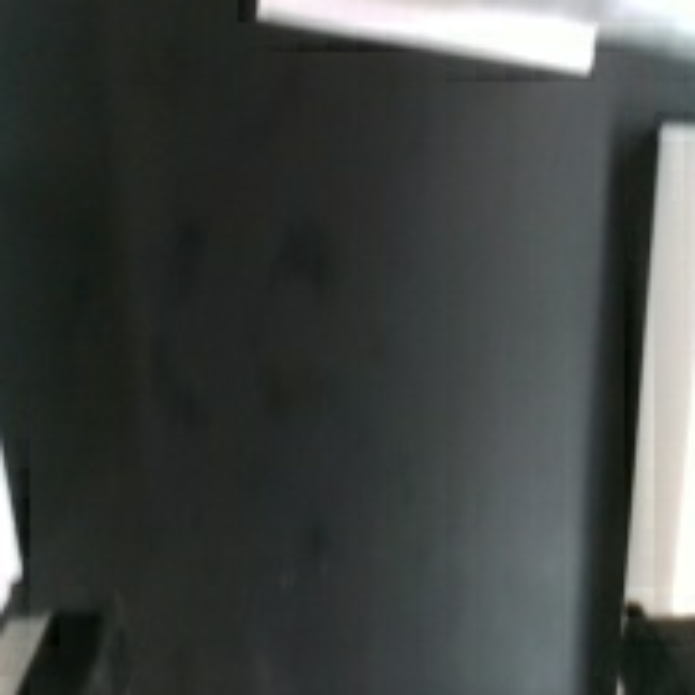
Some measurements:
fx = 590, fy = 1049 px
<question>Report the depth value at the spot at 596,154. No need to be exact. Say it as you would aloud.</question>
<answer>Twenty-one centimetres</answer>
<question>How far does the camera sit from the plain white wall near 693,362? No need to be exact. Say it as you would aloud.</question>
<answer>Twenty-one centimetres</answer>
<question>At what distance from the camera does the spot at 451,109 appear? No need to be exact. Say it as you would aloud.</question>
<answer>Twenty centimetres</answer>
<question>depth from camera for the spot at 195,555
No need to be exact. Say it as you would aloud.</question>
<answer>Twenty-two centimetres</answer>
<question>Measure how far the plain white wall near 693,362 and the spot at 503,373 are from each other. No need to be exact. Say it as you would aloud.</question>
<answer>Six centimetres</answer>
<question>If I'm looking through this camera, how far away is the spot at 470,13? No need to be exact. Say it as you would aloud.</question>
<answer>Twenty centimetres</answer>
